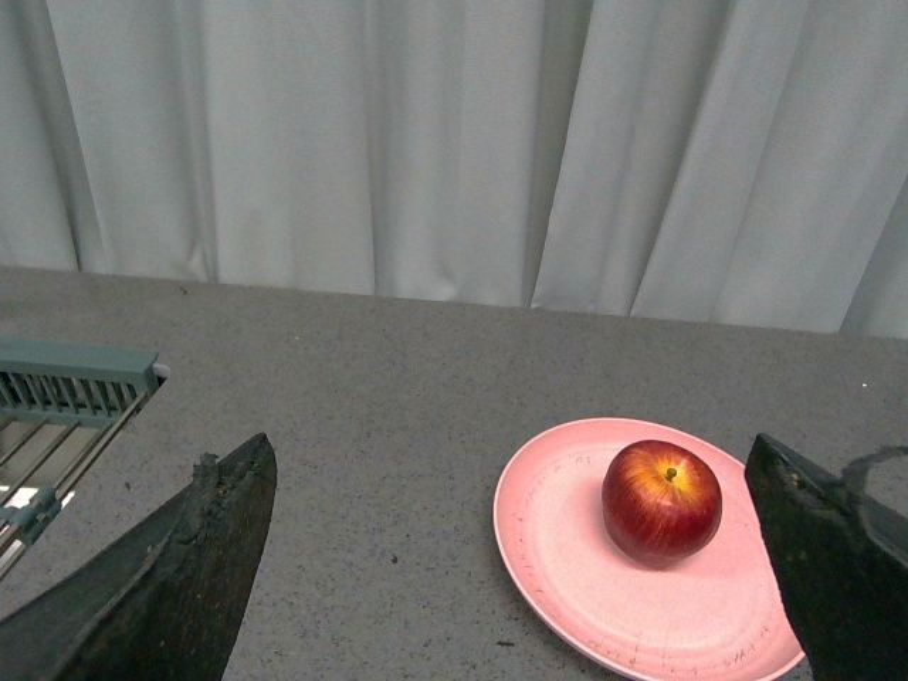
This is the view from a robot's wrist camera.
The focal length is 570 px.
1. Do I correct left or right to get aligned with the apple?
Right.
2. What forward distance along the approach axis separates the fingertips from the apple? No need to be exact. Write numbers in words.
Twenty centimetres.
